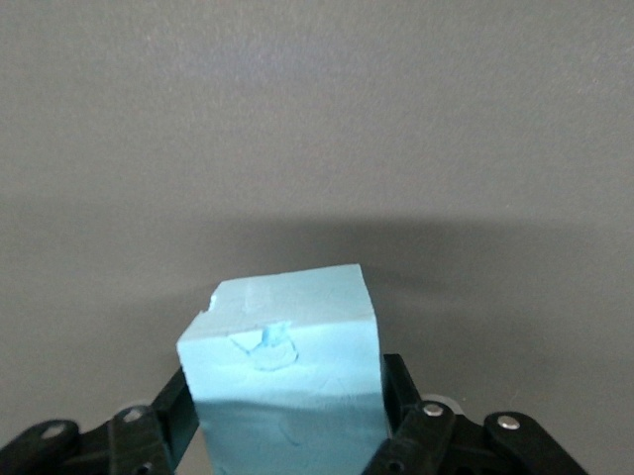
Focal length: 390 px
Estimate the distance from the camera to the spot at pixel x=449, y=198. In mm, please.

158

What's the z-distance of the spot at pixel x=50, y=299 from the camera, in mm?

172

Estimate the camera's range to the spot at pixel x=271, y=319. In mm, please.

122

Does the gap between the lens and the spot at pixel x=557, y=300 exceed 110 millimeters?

Yes.

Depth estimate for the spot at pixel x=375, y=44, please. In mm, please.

145

